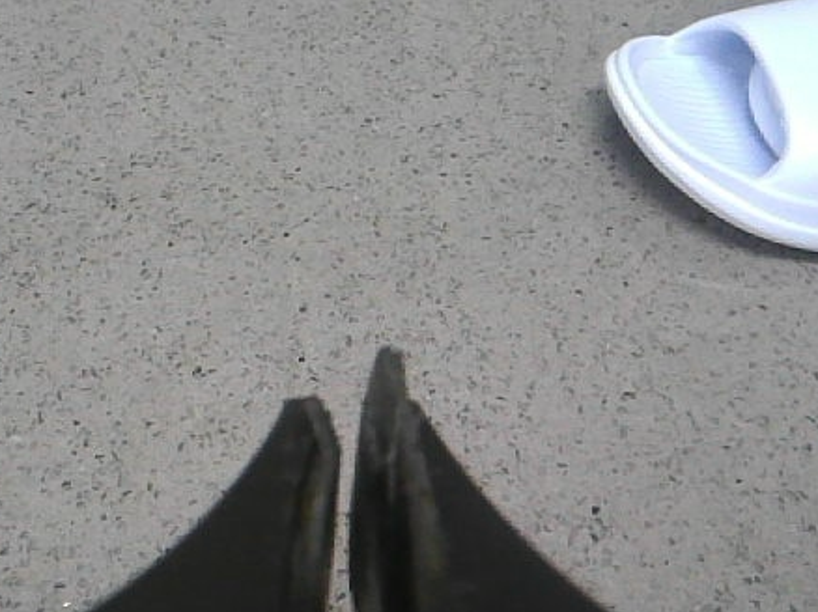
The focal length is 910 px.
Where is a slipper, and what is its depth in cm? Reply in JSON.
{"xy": [802, 114], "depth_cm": 31.0}
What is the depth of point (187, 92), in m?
0.373
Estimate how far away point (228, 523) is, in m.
0.087
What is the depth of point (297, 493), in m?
0.096
